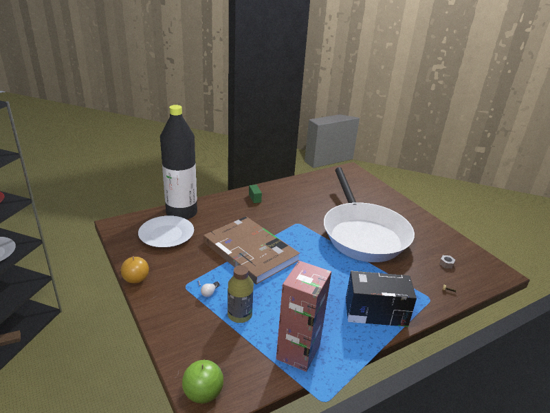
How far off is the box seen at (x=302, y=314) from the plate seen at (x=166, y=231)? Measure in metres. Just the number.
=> 0.55
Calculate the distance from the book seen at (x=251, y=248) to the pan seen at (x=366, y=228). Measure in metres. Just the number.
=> 0.35
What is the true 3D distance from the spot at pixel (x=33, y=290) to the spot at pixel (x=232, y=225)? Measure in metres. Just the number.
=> 1.23
